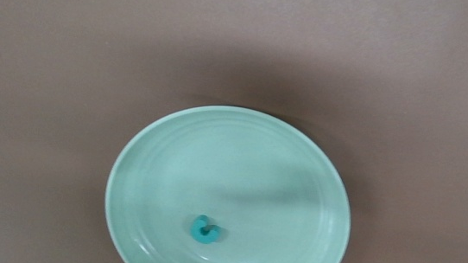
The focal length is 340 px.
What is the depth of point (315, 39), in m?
0.242
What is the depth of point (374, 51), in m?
0.244
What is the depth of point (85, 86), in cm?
25.9
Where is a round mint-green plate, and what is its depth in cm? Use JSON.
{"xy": [237, 166], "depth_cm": 27.5}
